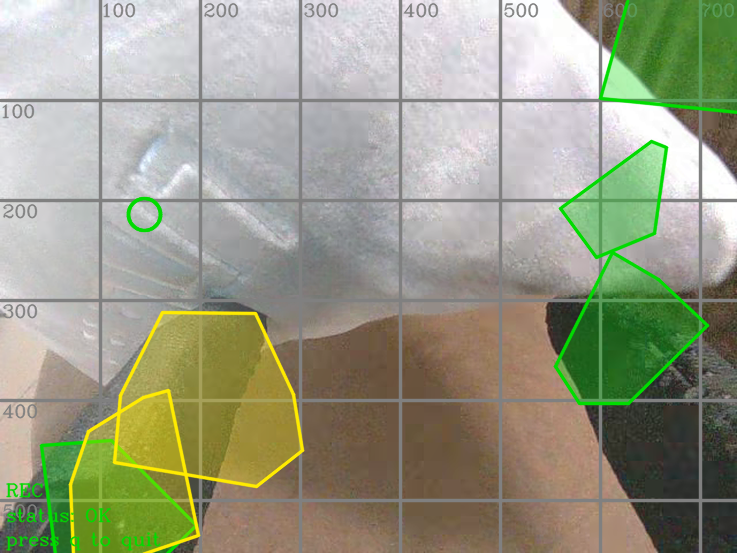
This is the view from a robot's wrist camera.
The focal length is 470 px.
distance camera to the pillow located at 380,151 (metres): 0.070
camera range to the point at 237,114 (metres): 0.069
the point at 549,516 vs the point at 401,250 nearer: point at 401,250
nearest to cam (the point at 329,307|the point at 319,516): point at 329,307
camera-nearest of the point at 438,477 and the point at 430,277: point at 430,277
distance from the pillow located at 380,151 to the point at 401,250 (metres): 0.016
